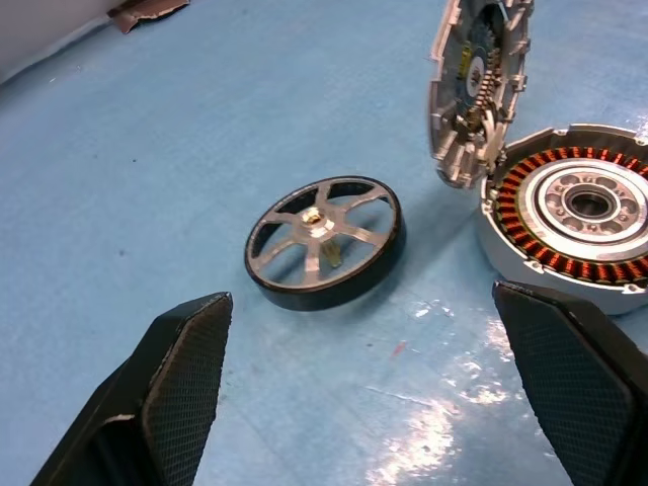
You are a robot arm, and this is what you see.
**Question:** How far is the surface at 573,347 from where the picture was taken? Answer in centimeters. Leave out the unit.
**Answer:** 7.2

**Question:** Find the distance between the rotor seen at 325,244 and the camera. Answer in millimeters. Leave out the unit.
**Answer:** 201

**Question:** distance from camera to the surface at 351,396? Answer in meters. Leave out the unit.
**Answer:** 0.186

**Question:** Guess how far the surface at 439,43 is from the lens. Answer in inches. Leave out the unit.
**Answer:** 5.2

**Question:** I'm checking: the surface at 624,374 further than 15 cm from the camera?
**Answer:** No

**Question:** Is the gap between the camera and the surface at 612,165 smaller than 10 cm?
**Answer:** No

